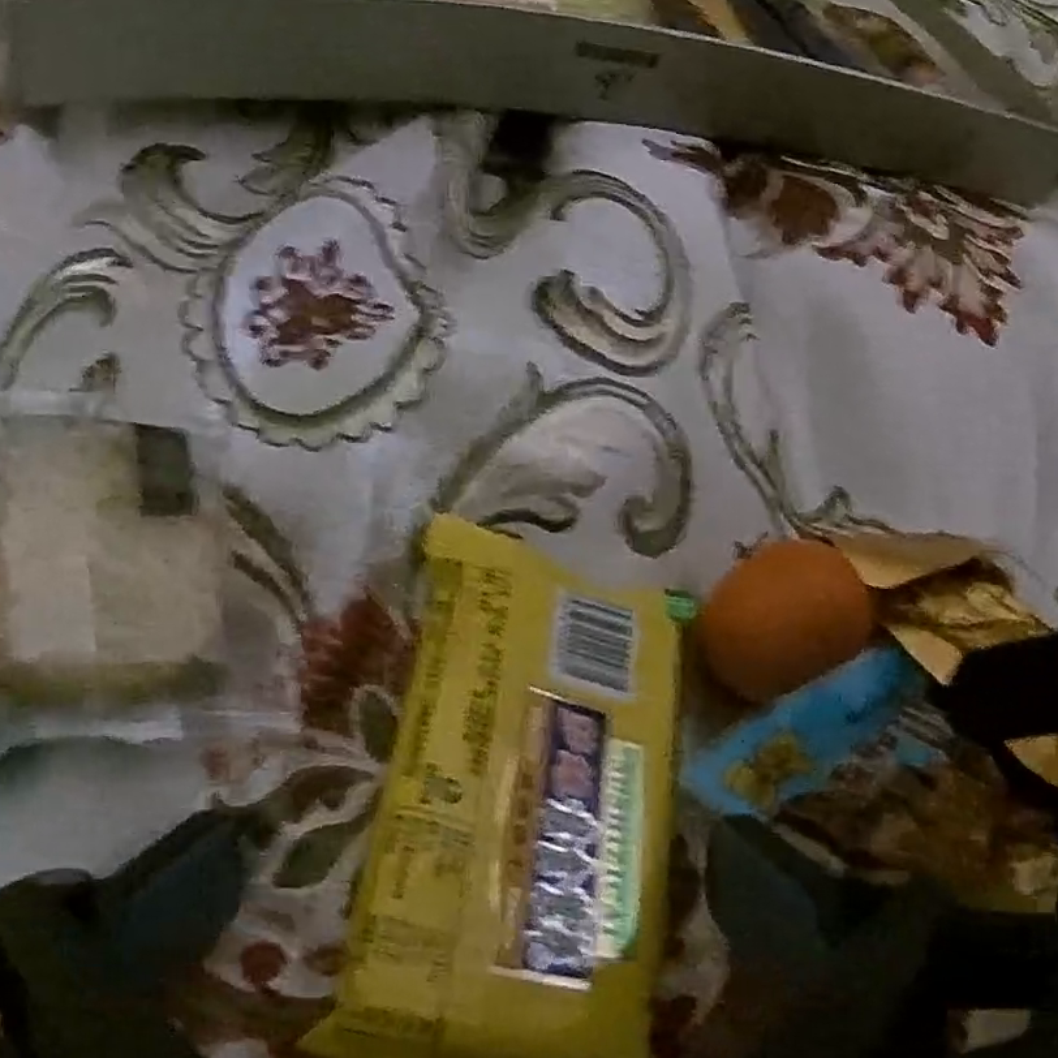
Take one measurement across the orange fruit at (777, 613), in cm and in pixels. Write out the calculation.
Actual span: about 2.9 cm
Edge pixels: (741, 559), (819, 676)
Span in pixels = sqrt((819 - 741)^2 + (676 - 559)^2) = 141 px
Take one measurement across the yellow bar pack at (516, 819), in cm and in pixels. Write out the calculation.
Actual span: about 5.0 cm
Edge pixels: (385, 788), (667, 855)
Span in pixels = sqrt((667 - 385)^2 + (855 - 788)^2) = 290 px
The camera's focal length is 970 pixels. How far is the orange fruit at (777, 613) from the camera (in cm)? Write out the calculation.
Distance = focal length * actual span / span in pixels = 970 * 2.9 / 141 = 20.0 cm
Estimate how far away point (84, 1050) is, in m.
0.067
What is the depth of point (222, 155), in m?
0.250
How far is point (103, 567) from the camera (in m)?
0.148
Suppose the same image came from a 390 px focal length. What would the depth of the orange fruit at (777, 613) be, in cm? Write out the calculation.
Distance = focal length * actual span / span in pixels = 390 * 2.9 / 141 = 8.0 cm
